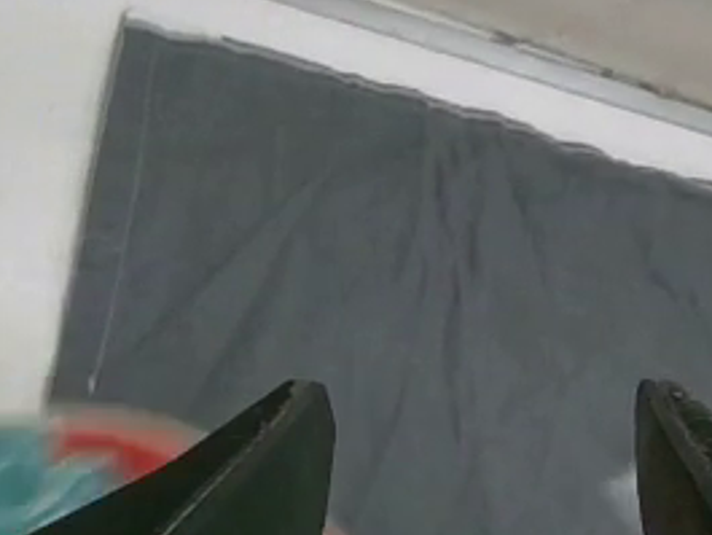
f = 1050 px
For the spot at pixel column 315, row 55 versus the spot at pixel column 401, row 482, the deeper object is the spot at pixel column 315, row 55.
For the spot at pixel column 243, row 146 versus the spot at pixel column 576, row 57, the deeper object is the spot at pixel column 576, row 57.
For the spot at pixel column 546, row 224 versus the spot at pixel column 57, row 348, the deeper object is the spot at pixel column 546, row 224.
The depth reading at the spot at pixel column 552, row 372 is 611 mm.
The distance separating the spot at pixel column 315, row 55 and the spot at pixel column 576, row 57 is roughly 205 mm.
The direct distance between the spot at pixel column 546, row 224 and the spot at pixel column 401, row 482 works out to 195 mm.
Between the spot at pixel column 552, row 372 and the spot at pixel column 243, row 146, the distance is 220 mm.
